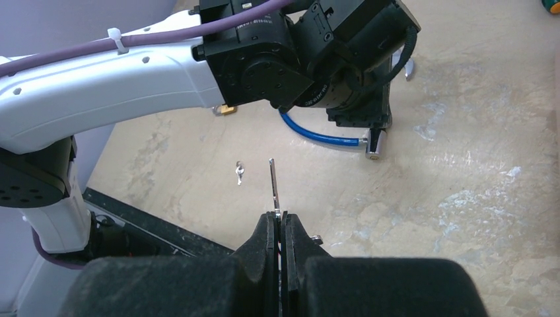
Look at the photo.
1. I'd like to know which is nearer the camera: pixel 108,61 or pixel 164,146.
pixel 108,61
2. In this picture, how far from the camera is pixel 429,170?
It's about 37.8 centimetres away.
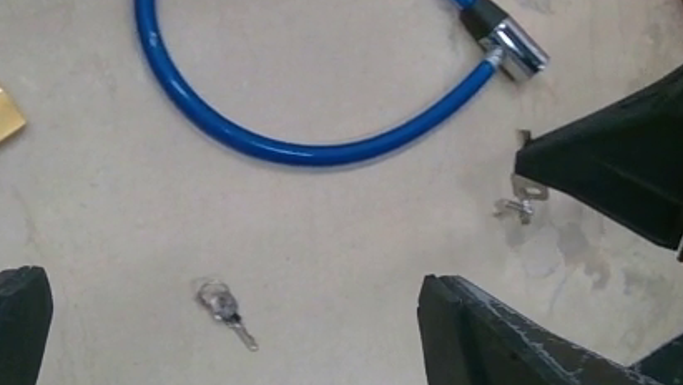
3. I'd like to know which is nearer the camera: pixel 118,201 or pixel 570,269.
pixel 118,201
4. In this picture, how far from the camera is pixel 171,223?
It's about 35.3 centimetres away.
